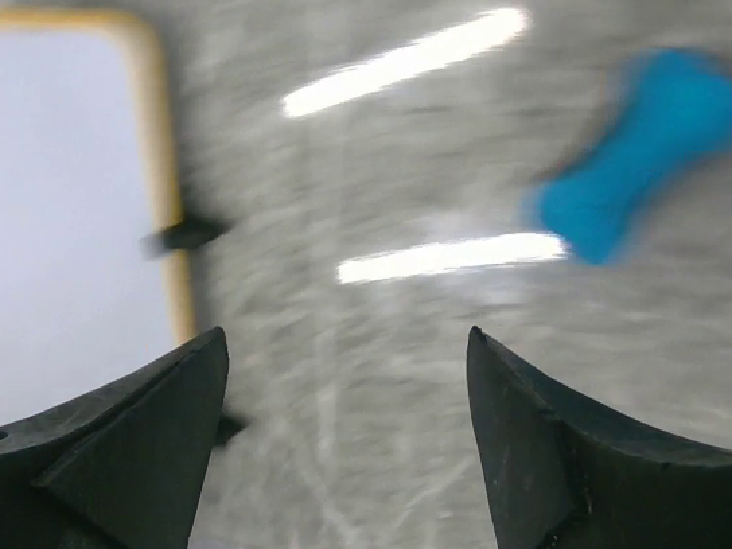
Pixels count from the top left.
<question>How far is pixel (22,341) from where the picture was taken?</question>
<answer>Depth: 30.4 cm.</answer>
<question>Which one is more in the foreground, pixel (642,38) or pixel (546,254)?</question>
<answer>Closer: pixel (642,38)</answer>
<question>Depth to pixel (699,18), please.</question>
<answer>Roughly 16.5 cm.</answer>
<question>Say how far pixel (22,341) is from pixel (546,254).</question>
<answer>Estimated: 29.2 cm.</answer>
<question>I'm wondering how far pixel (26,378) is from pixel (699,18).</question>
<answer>Close to 37.4 cm.</answer>
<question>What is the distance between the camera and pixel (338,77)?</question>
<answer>Around 23.3 cm.</answer>
